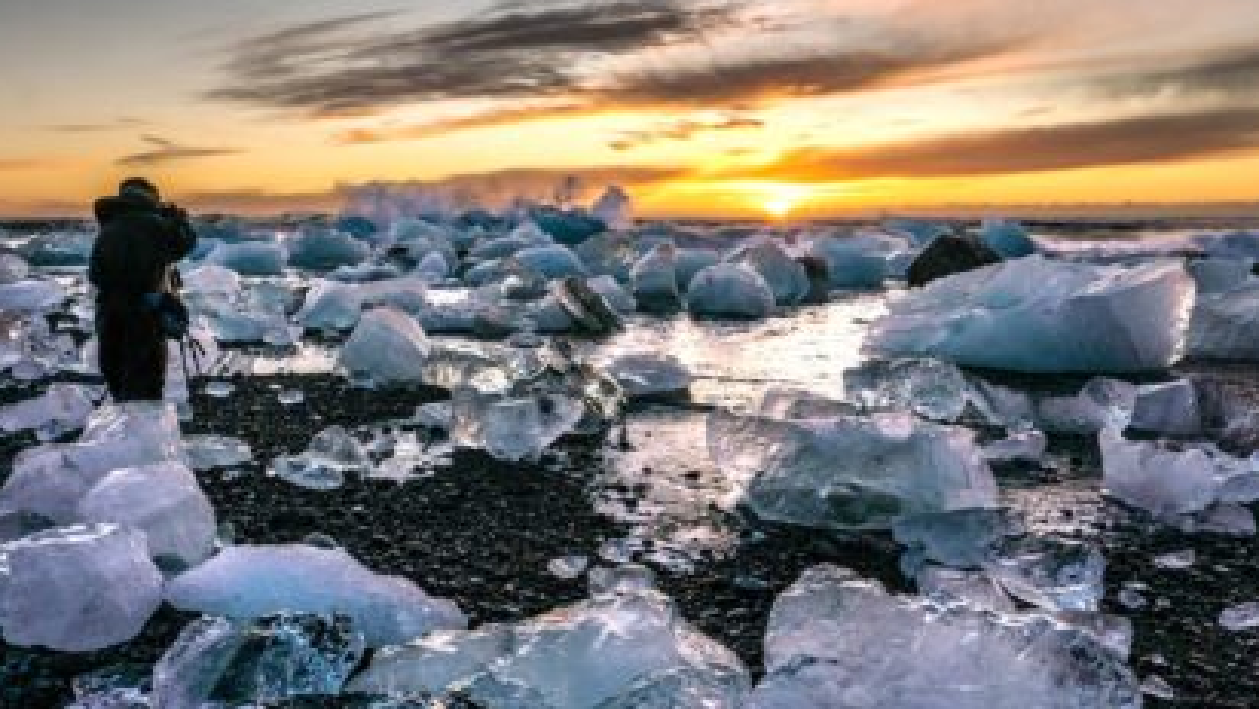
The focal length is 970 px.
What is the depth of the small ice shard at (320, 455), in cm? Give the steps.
Edge pixels: (279, 479), (352, 431)
True span ≈ 33.3 cm
Span in the image = √((352 − 279)² + (479 − 431)²) = 87 px
Distance = focal length × true span ÷ span in the image = 970 × 33.3 ÷ 87 = 371.3 cm
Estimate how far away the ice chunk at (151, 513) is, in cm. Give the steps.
Edge pixels: (77, 516), (216, 516)
True span ≈ 36.4 cm
Span in the image = 216 − 77 = 139 px
Distance = focal length × true span ÷ span in the image = 970 × 36.4 ÷ 139 = 254.0 cm
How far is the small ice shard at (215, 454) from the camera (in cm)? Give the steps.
Edge pixels: (184, 451), (251, 451)
True span ≈ 26.0 cm
Span in the image = 251 − 184 = 67 px
Distance = focal length × true span ÷ span in the image = 970 × 26.0 ÷ 67 = 376.4 cm
